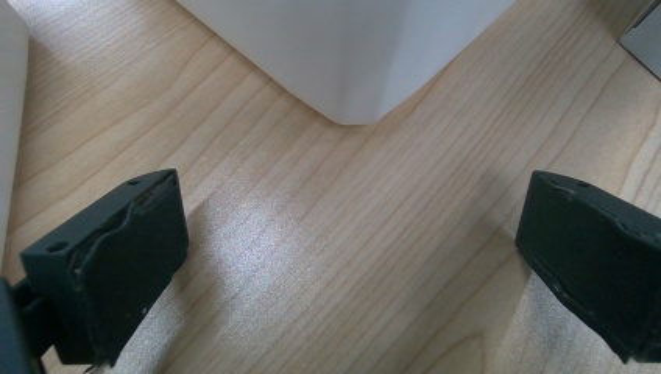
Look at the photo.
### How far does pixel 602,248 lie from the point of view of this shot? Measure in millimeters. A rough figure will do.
65 mm

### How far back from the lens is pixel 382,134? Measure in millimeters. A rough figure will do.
114 mm

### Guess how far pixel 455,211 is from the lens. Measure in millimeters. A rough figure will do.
104 mm

